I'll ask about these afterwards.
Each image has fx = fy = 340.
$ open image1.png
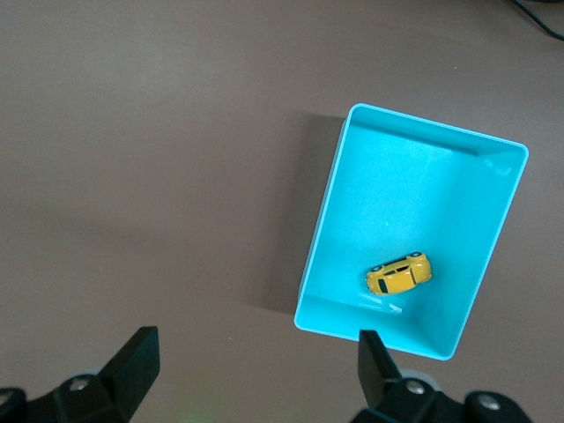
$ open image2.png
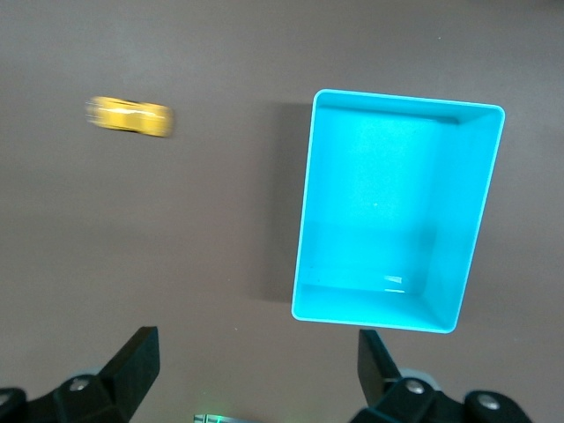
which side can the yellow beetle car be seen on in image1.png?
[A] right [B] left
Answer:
[A]
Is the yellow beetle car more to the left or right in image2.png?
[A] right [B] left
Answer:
[B]
